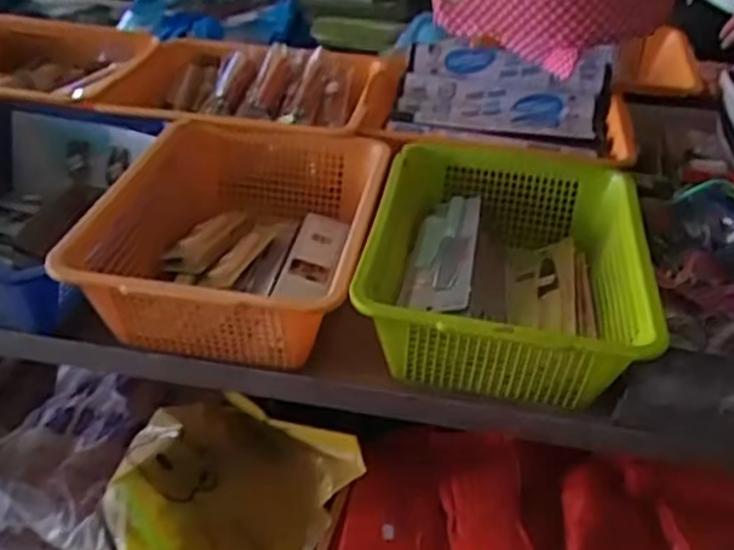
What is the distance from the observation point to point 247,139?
0.996 meters

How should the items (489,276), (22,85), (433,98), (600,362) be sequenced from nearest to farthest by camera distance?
(600,362) < (489,276) < (22,85) < (433,98)

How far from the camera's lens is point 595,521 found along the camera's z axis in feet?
3.806

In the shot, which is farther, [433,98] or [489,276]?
[433,98]

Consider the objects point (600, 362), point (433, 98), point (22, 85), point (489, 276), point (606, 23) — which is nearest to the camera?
point (600, 362)

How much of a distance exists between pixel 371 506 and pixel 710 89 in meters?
0.887

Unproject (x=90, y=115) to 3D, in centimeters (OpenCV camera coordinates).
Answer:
(-37.6, -21.6, 102.1)

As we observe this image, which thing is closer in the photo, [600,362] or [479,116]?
[600,362]

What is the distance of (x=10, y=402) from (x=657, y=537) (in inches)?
43.51

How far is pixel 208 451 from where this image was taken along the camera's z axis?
1.173 meters

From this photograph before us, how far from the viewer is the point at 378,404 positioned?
0.749 meters

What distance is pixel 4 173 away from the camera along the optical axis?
1010 mm

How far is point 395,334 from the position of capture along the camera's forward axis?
697 millimetres

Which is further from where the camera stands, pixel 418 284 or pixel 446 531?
pixel 446 531

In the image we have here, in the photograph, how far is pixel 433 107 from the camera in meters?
1.154

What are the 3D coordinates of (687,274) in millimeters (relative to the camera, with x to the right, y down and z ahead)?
(355, -1, 833)

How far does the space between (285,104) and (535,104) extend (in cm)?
38.7

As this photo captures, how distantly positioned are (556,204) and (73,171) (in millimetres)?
647

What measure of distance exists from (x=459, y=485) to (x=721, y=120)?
72.0 centimetres

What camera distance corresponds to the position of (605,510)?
1.172 meters

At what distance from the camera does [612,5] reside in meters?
0.767

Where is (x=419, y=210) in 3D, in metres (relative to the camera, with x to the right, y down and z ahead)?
(0.067, -0.082, 0.953)

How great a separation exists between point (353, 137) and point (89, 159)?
0.363 meters
